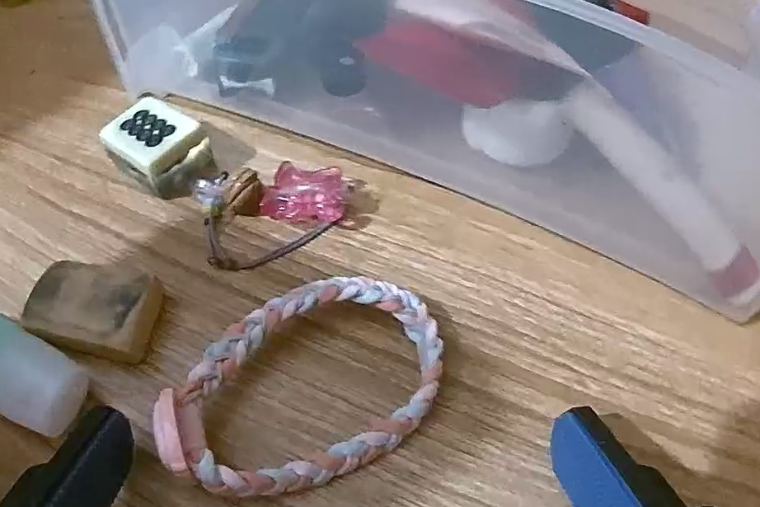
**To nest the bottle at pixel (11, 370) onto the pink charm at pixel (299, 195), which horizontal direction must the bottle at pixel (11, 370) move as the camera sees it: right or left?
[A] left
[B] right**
B

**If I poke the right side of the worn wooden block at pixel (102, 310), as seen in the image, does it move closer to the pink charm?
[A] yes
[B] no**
B

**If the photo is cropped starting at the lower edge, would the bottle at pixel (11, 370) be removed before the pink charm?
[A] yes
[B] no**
A

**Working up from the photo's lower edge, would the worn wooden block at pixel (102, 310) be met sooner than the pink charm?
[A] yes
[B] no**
A

